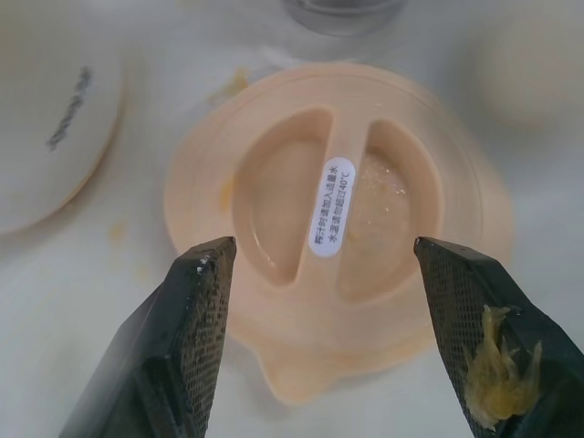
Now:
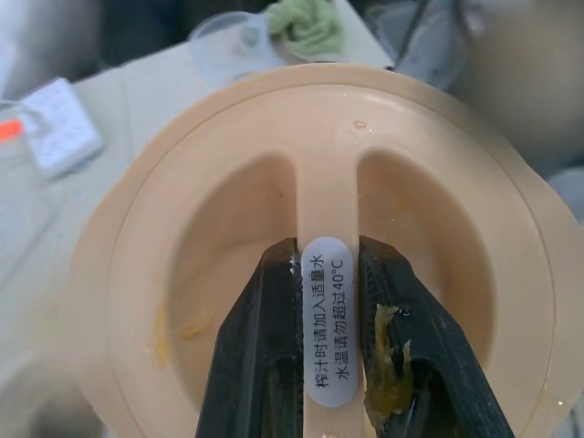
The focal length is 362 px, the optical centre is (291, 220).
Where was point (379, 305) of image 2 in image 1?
on the gripper
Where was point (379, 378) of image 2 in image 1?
on the gripper
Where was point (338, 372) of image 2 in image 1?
moved
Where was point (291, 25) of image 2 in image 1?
out of view
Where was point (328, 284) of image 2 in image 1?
moved
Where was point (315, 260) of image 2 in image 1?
moved
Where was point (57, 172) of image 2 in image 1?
out of view
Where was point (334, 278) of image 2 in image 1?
moved
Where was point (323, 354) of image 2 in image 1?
moved
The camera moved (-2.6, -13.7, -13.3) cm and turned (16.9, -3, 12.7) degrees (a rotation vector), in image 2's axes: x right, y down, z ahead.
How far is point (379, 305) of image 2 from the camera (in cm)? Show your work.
Same point in image 1: it moves with the camera, so can't triangulate
Depth by eye ≈ 6.8 cm
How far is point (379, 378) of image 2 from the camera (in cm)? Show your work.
Same point in image 1: it moves with the camera, so can't triangulate
Depth by eye ≈ 6.3 cm
